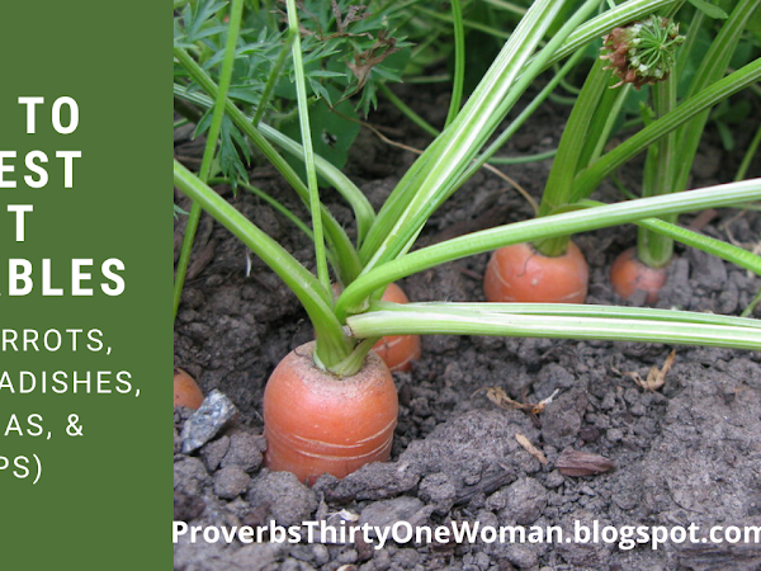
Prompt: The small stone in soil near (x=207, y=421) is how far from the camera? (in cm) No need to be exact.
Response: 36

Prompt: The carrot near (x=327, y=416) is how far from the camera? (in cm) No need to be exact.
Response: 36

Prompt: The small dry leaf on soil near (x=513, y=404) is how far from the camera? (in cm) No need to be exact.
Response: 40

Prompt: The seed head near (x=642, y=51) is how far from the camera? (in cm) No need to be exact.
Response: 35

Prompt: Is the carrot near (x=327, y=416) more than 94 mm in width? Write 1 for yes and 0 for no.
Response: 0

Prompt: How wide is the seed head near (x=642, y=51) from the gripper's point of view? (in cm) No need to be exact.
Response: 2

